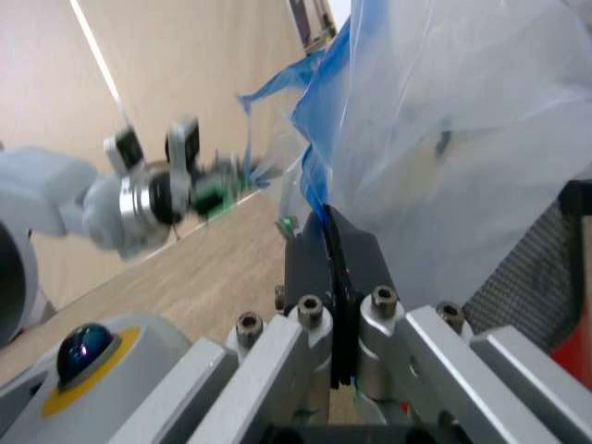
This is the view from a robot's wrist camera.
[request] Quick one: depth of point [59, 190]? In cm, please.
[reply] 46.7
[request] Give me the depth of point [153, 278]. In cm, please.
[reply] 177.1
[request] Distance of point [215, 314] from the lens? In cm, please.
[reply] 94.6
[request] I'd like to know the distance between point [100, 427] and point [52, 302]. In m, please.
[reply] 2.905
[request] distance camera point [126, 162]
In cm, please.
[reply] 43.3
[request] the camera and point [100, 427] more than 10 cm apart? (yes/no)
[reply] Yes.
